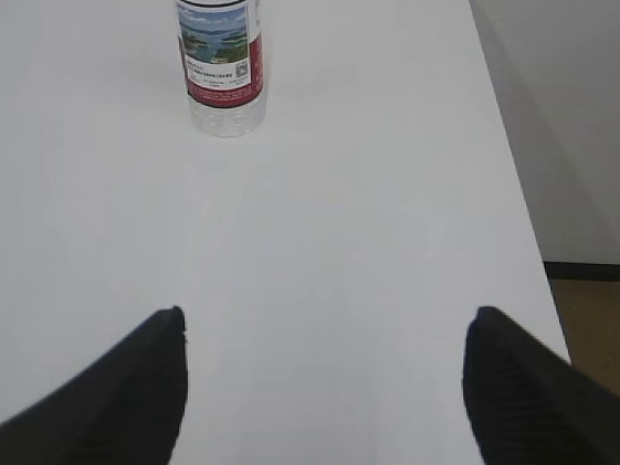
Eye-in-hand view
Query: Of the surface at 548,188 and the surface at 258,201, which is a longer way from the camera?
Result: surface at 548,188
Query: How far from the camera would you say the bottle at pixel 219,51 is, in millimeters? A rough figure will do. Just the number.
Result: 391
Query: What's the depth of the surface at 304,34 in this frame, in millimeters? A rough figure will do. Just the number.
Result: 557
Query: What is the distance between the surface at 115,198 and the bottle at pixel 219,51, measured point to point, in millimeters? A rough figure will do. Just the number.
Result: 137
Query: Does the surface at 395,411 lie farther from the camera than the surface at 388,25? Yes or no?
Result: No.
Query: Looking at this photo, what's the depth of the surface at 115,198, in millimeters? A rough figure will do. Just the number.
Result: 422
